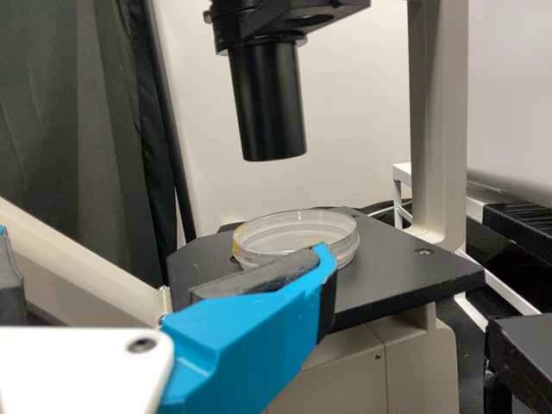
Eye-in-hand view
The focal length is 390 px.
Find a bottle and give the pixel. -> I can't spot any bottle.
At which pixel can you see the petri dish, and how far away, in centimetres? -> (297, 235), 27.1 cm
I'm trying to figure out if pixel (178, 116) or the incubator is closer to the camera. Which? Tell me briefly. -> I can't find the incubator in this picture.
